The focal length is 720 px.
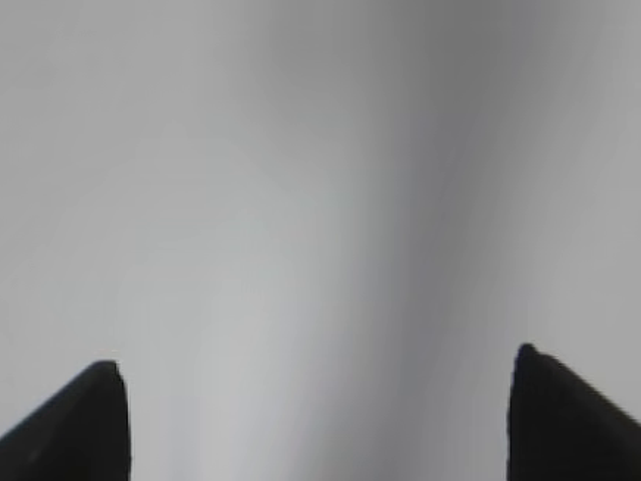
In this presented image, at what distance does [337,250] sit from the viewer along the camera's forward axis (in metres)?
0.30

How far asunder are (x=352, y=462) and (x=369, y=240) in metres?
0.10

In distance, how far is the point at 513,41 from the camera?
0.939ft

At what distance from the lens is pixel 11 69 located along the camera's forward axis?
292mm

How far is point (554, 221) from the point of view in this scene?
29.7 centimetres

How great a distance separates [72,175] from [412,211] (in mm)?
140

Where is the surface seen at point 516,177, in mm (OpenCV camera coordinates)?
(80, -26, 294)

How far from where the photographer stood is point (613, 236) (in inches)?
11.70

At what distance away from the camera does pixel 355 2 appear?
0.935 feet

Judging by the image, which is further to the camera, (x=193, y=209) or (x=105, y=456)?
(x=193, y=209)

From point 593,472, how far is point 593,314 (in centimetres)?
22.8

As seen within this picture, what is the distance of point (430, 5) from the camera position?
28.5cm

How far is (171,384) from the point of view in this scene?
1.022ft

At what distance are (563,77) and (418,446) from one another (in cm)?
16.6

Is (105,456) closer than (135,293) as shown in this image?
Yes

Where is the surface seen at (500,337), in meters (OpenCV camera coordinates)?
(0.076, 0.041, 0.305)

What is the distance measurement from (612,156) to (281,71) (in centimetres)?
13.8

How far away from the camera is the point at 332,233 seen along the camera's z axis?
0.30 meters

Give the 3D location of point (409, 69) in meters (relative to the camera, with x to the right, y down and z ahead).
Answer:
(0.035, -0.068, 0.289)

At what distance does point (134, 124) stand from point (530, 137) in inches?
6.30
